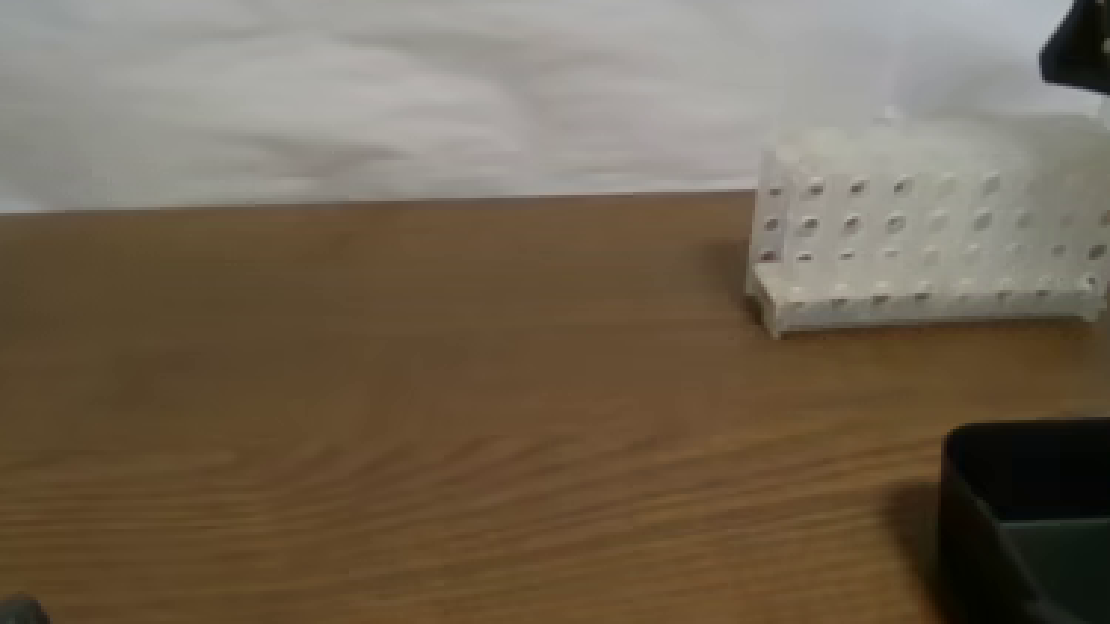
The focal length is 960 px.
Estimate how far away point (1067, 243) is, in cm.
47.3
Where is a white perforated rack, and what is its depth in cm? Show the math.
Pixel: (942, 220)
Edges: (943, 123), (954, 321)
Span in the image = sqrt((954 - 943)**2 + (321 - 123)**2) = 198 px
Actual span ~ 10.1 cm
Depth = focal length * actual span / span in the image = 960 * 10.1 / 198 = 49.0 cm
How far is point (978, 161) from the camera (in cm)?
45.4
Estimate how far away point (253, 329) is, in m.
0.49
